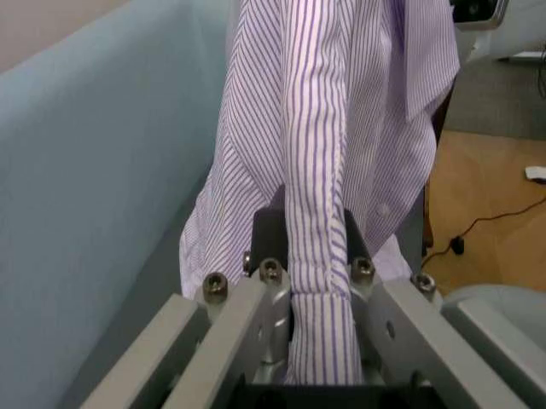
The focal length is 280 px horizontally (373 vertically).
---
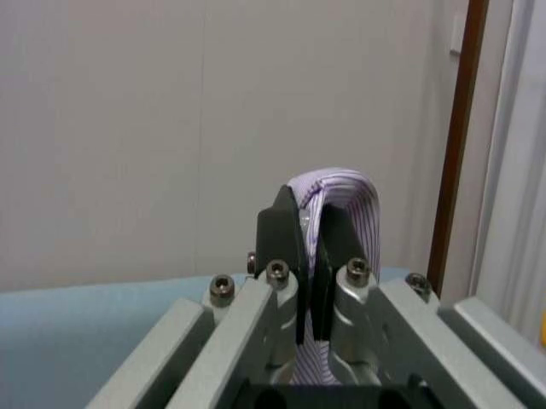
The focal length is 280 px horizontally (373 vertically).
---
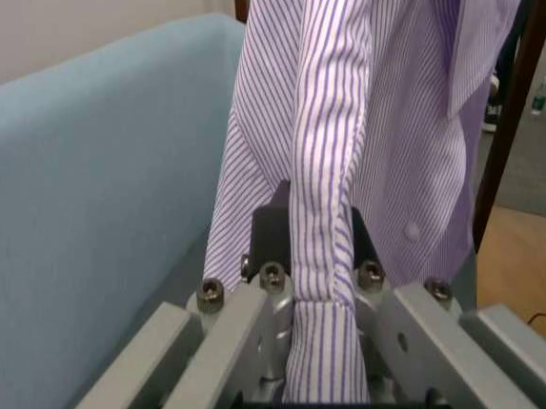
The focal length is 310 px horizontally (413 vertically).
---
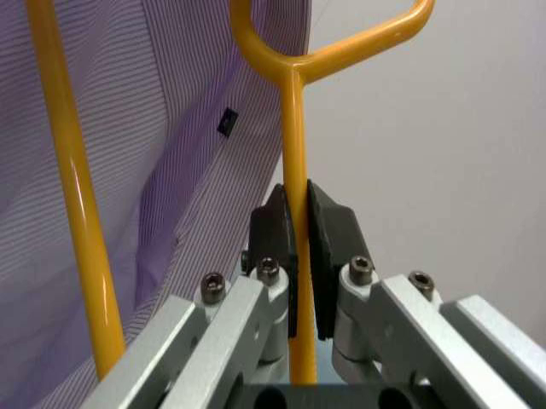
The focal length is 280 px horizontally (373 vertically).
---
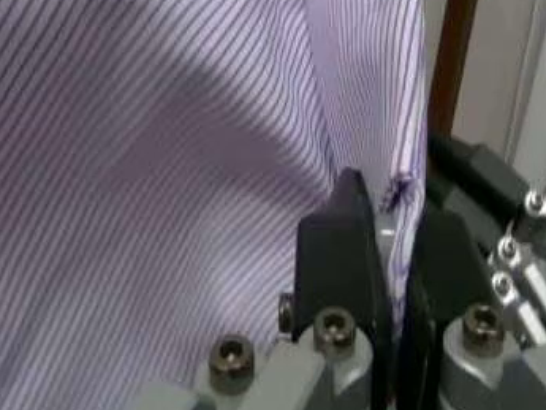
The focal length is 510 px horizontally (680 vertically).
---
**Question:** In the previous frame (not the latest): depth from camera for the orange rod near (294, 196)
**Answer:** I'd estimate 13.2cm.

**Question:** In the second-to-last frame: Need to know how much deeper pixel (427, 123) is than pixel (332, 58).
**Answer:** Close to 47.3cm.

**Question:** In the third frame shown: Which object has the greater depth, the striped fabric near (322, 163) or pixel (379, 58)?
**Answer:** The more distant is pixel (379, 58).

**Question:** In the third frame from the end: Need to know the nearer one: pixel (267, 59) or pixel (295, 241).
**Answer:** Pixel (295, 241), I think.

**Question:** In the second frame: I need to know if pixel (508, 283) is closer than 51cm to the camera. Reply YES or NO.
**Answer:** NO

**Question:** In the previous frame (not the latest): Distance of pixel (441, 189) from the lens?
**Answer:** The camera is 60.6cm from pixel (441, 189).

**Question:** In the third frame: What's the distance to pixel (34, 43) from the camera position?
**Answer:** It's 54.4cm away.

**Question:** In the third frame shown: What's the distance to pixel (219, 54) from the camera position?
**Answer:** Maybe 75.6cm.

